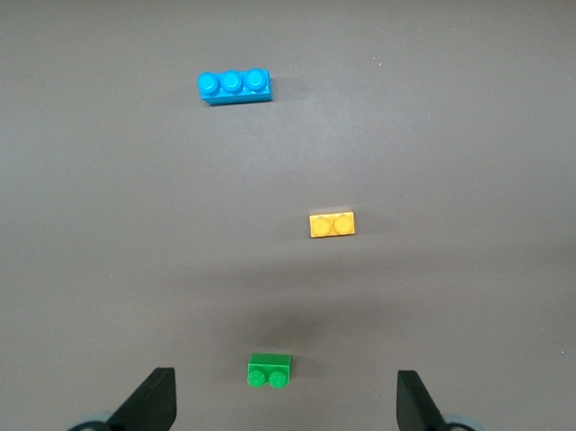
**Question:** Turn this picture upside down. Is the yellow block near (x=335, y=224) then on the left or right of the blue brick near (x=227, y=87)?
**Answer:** Left

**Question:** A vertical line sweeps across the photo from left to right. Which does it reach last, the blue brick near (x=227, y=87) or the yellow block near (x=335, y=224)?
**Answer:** The yellow block

